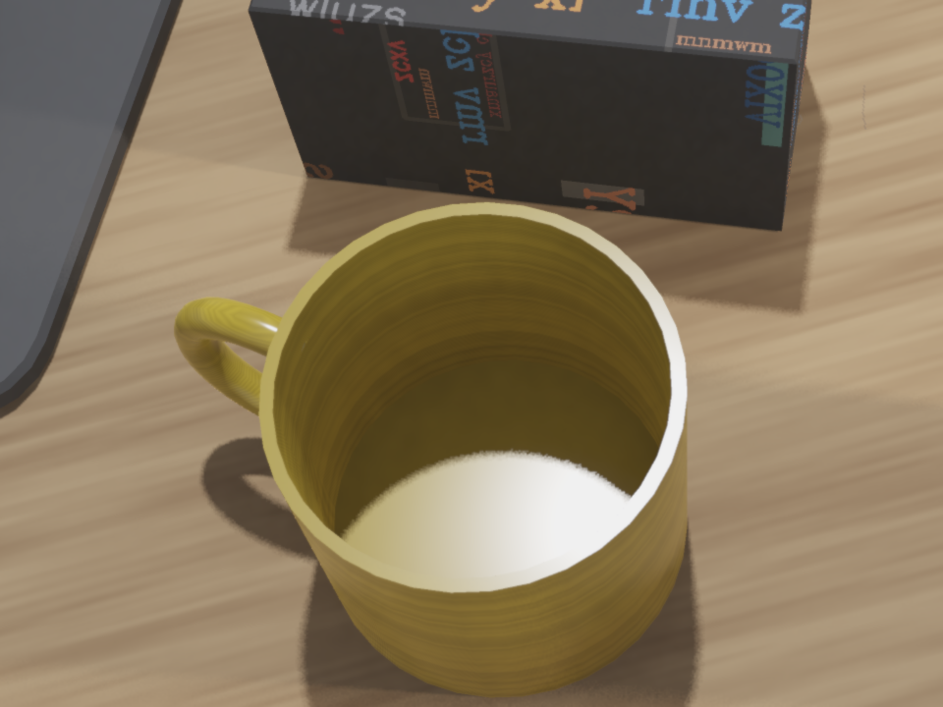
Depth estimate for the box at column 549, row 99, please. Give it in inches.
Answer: 17.5
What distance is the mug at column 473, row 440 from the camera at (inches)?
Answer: 18.0
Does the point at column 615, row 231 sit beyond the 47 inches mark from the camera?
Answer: No
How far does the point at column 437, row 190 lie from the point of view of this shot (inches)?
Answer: 19.5
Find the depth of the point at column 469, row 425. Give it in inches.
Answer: 18.1
